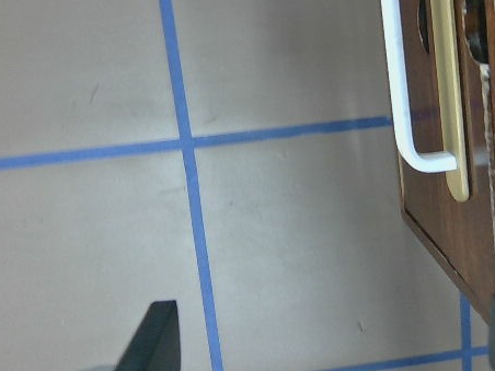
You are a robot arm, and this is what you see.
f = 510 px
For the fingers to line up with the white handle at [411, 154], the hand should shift 56 millimetres right.
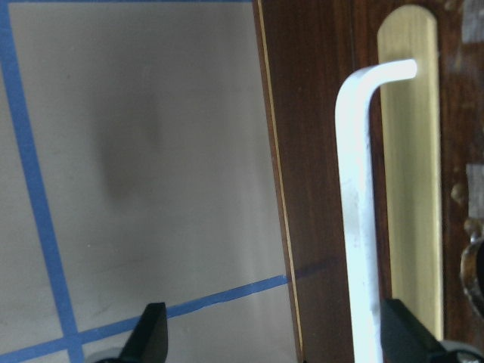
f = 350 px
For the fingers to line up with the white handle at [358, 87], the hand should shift 32 millimetres right.
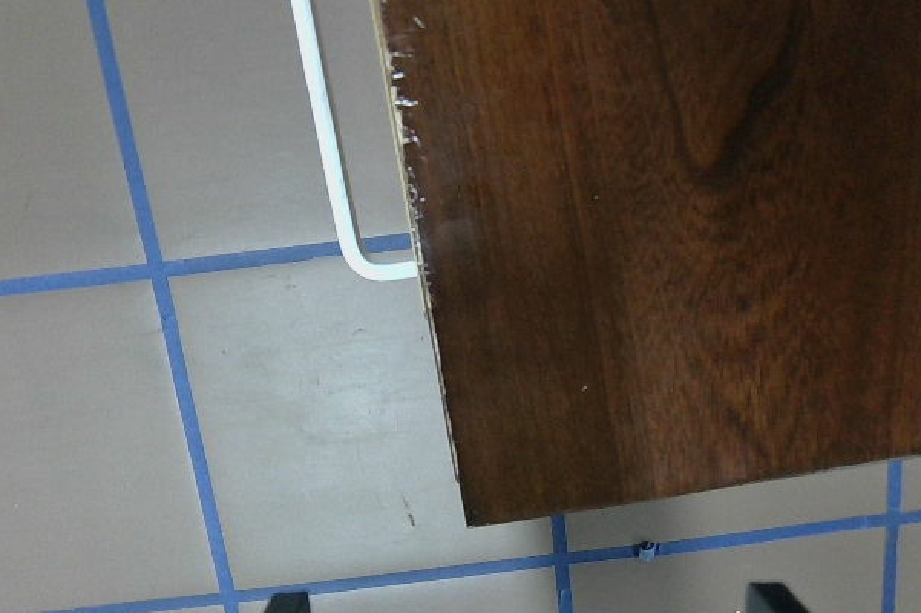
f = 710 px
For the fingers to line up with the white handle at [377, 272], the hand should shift 52 millimetres left.
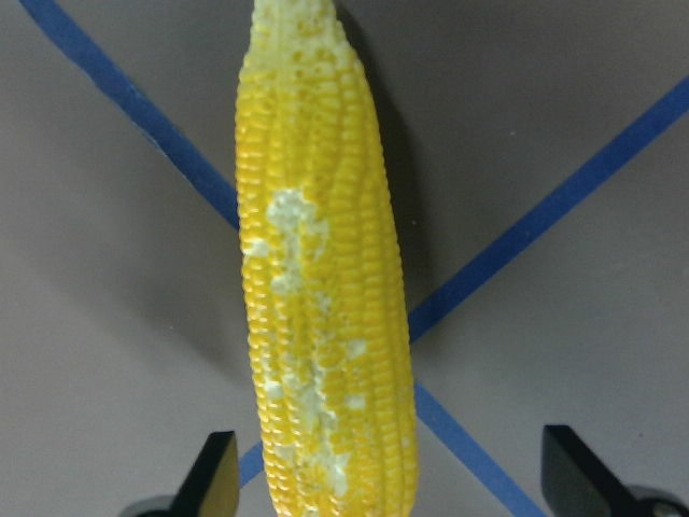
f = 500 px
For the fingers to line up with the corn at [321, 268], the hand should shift 19 millimetres left.
